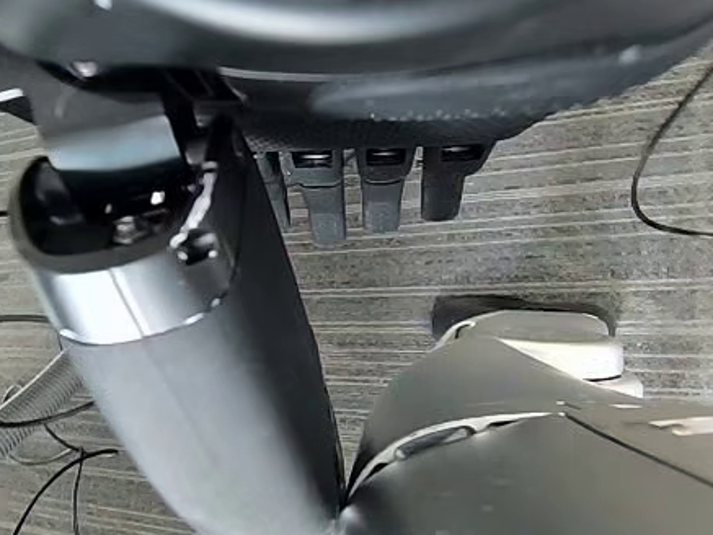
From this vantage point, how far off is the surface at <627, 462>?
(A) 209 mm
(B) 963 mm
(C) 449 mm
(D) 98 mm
(D)
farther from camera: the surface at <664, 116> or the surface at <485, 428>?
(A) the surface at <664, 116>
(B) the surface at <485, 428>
(A)
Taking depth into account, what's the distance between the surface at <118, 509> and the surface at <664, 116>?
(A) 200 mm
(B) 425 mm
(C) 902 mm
(C)
